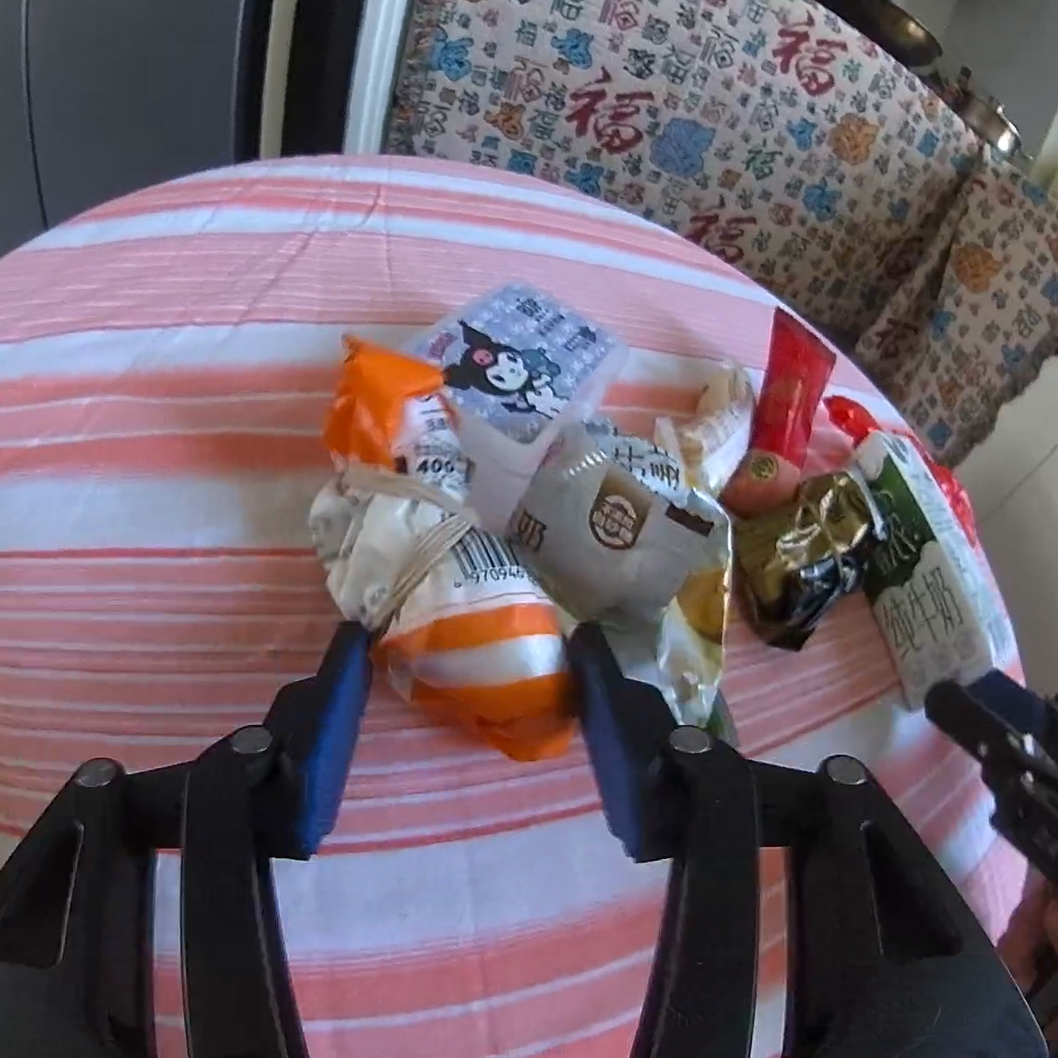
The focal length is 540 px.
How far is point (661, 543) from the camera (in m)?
0.129
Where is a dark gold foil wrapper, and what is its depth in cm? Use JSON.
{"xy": [800, 557], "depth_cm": 15.9}
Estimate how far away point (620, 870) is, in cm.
11.4
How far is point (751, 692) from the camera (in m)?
0.153
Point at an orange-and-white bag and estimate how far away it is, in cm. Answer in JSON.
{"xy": [469, 644], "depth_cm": 10.3}
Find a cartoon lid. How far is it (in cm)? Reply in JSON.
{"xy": [517, 355], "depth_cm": 17.2}
